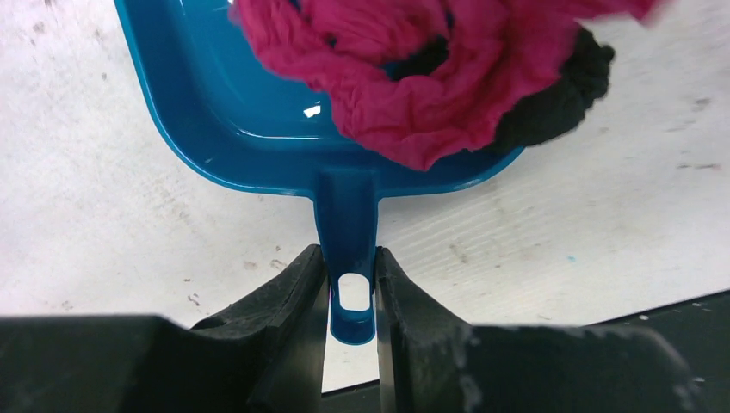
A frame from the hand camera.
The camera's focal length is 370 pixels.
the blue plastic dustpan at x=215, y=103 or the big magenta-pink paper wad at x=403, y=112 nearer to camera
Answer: big magenta-pink paper wad
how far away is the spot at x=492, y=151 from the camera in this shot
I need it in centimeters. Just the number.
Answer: 10.8
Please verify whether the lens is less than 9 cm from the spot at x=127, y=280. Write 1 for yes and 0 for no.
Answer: 0
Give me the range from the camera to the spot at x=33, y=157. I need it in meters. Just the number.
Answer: 0.169
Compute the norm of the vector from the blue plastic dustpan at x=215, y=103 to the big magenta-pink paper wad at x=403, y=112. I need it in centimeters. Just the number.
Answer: 7.1
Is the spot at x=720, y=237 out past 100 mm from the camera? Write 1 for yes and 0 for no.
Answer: 1
